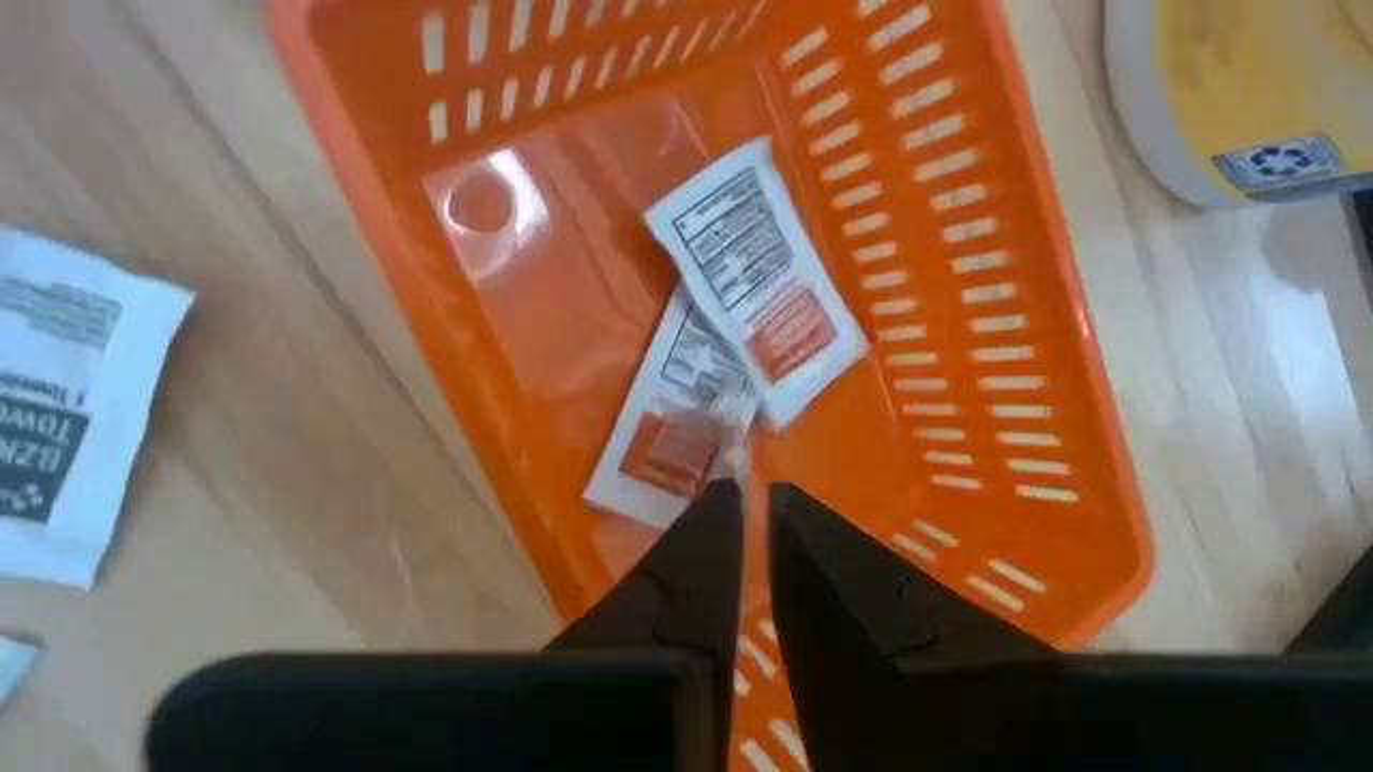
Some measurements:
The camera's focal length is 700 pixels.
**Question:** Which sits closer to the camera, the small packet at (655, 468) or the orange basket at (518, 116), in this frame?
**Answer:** The orange basket is the nearer one.

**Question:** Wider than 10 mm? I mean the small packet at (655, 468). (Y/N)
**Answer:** Y

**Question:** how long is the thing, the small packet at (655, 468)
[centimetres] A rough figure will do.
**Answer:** 4 cm or so.

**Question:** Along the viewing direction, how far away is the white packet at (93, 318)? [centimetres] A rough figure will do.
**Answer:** It's 12 cm away.

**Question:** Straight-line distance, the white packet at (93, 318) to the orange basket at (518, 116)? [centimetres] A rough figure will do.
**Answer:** Estimated: 8 cm.

